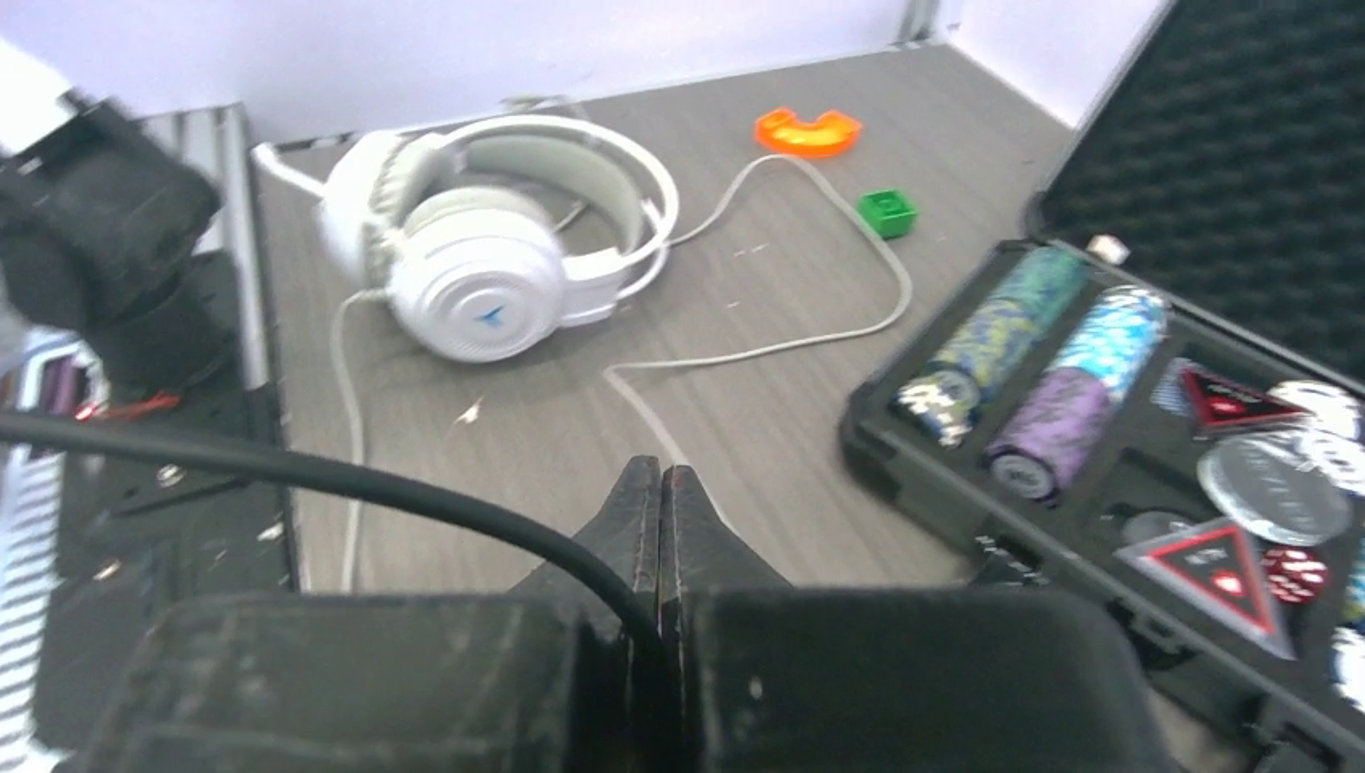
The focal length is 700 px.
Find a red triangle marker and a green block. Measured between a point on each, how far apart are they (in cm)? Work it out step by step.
Red triangle marker: pixel (1201, 559), depth ≈ 31.4 cm
Green block: pixel (889, 213), depth ≈ 51.8 cm
Offset across the image ≈ 22.5 cm
Depth offset = 51.8 - 31.4 = 20.4 cm
Total distance = √(offset across the image² + depth offset²) = √(22.5² + 20.4²) = 30.4 cm
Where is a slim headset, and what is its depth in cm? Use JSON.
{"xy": [443, 240], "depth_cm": 35.8}
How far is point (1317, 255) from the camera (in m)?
0.406
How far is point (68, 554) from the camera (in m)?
0.332
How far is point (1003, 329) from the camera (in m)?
0.377
